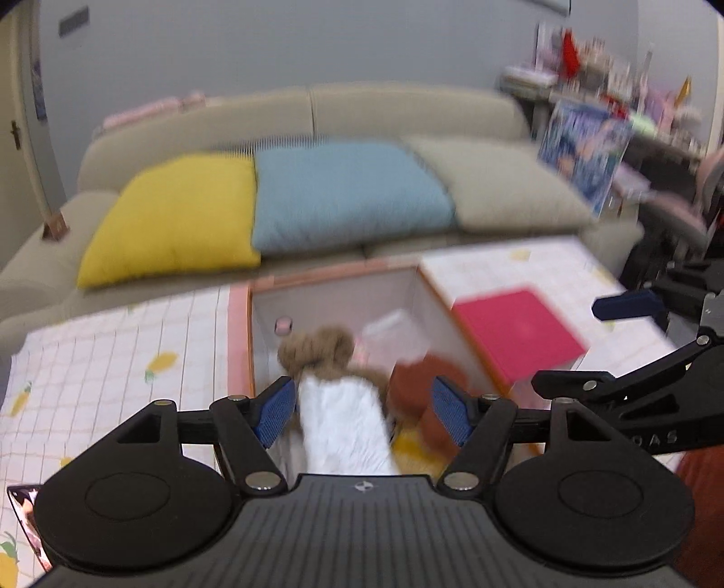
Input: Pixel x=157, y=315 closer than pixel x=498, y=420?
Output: no
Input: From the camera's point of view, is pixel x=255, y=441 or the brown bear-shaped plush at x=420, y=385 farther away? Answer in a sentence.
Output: The brown bear-shaped plush at x=420, y=385 is further.
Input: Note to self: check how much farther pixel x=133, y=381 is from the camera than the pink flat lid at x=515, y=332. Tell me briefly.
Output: 79mm more distance.
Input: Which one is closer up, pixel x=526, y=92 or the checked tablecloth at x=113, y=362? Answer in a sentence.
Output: The checked tablecloth at x=113, y=362 is nearer the lens.
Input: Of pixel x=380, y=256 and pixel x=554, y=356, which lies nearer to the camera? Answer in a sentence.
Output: Pixel x=554, y=356 sits closer.
